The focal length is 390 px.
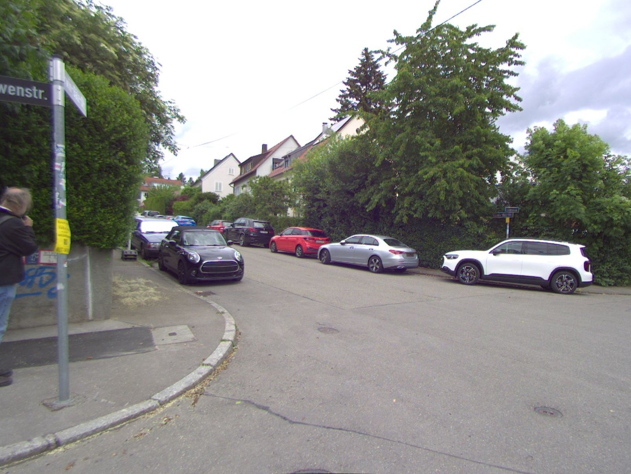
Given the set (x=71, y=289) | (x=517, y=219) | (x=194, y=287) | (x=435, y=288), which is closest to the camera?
(x=71, y=289)

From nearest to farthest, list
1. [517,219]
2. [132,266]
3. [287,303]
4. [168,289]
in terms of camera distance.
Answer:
[287,303]
[168,289]
[132,266]
[517,219]

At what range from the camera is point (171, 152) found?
9.24 m

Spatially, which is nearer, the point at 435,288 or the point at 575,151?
the point at 435,288

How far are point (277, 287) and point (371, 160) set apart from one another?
9.79 meters

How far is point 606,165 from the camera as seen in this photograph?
15287mm

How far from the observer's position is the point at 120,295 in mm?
7937

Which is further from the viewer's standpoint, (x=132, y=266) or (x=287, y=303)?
(x=132, y=266)

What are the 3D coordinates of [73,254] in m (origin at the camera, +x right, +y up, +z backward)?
(-3.59, -0.25, -5.91)

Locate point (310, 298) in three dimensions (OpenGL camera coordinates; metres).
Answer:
(-0.12, -1.34, -8.79)

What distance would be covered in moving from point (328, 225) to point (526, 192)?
10782 millimetres

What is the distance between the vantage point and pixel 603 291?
13287 millimetres

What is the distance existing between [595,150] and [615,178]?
2.22 metres

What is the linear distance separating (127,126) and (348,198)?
1482cm

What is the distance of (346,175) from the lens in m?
20.4

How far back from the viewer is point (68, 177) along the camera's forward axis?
577cm

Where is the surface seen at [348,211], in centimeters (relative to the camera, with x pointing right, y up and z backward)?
(182, 136, -2155)

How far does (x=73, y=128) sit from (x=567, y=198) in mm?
15930

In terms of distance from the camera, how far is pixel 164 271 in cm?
1200

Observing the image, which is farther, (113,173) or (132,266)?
(132,266)

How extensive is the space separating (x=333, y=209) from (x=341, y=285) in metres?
12.0

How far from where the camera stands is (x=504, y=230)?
15.9 m

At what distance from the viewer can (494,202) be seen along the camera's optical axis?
1643cm
